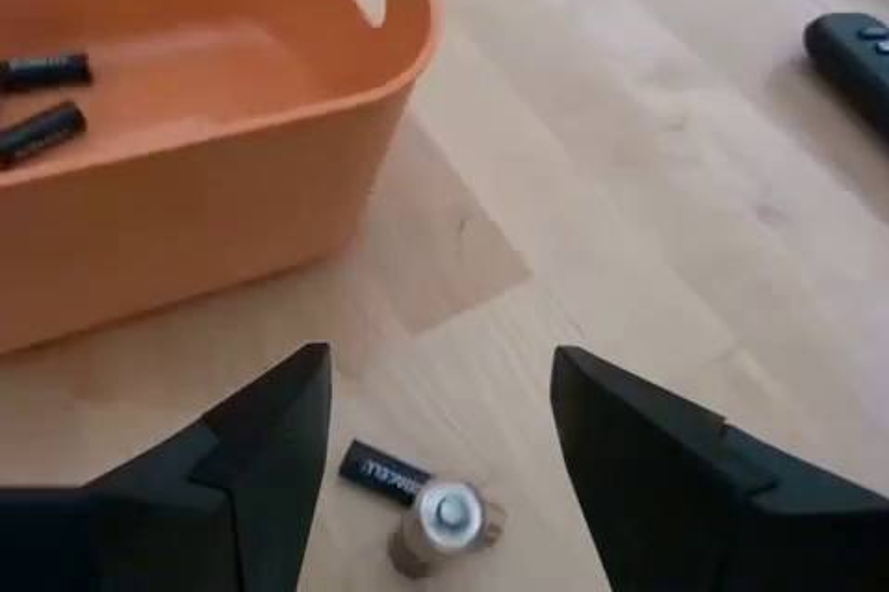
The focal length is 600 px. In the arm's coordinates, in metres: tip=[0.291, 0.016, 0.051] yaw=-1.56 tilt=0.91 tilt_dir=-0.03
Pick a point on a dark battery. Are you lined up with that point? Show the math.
Dark battery: pixel (390, 474)
Spot straight below the gripper: (416, 450)
Gap right in the image ≈ -0.007 m
Gap up in the image ≈ -0.007 m
Image right, in the arm's axes = (cos(yaw), sin(yaw)) = (cos(-1.56), sin(-1.56)) = (0.011, -1.000)
Image up, in the arm's axes = (-sin(yaw), cos(yaw)) = (1.000, 0.011)
Move = gap right × image right + gap up × image up = -0.007 × (0.011, -1.000) + (-0.007) × (1.000, 0.011) = (-0.007, 0.007) m
Goal = tip + move = (0.291, 0.016) + (-0.007, 0.007) = (0.284, 0.023) m
Distance to move = √((-0.007)² + 0.007²) = 0.010 m
Lined up (within 0.02 m)? 0.010 < 0.02, so yes
